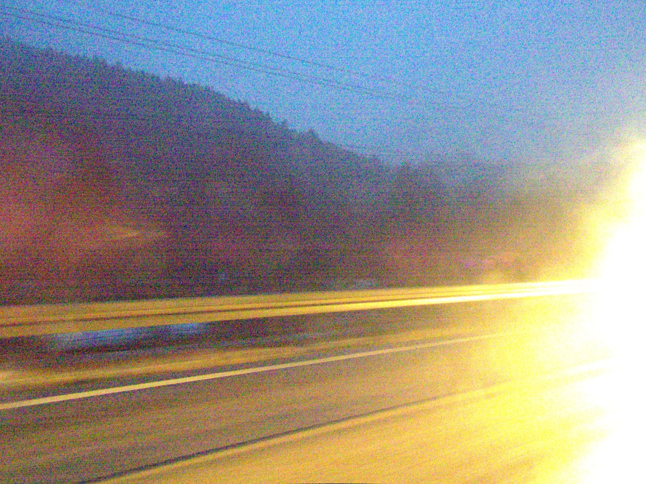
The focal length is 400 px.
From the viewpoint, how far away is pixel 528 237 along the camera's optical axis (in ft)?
104

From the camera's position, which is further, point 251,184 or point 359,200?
point 359,200

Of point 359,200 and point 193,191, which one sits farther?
point 359,200

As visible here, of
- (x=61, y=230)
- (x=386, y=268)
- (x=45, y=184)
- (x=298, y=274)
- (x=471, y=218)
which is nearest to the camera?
(x=45, y=184)

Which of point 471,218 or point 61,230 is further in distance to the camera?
point 471,218

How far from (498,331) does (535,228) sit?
28.2m

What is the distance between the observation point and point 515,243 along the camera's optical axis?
93.8 feet

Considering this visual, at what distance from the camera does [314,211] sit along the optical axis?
135 feet

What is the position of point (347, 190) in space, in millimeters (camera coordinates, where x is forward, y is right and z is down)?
(39697, 2402, -4899)

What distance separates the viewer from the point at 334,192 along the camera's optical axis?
39446 mm

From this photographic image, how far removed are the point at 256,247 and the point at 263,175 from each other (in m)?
3.46

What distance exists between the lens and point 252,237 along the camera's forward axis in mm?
19060

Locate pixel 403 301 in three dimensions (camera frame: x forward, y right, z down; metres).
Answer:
(6.64, 1.36, 0.97)

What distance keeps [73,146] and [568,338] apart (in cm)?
4470

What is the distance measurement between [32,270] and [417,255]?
19353mm

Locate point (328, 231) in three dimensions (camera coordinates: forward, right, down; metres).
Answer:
(40.46, 0.55, -1.03)

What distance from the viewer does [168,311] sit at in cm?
493

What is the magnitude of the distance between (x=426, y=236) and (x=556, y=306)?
1274 centimetres

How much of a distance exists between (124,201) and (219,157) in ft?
19.8

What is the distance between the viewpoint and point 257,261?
21856mm

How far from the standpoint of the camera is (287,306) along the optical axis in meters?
5.65

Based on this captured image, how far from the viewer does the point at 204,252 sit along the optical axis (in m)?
19.9

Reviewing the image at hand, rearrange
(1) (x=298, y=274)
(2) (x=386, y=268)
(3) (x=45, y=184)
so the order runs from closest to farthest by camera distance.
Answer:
(3) (x=45, y=184) < (2) (x=386, y=268) < (1) (x=298, y=274)
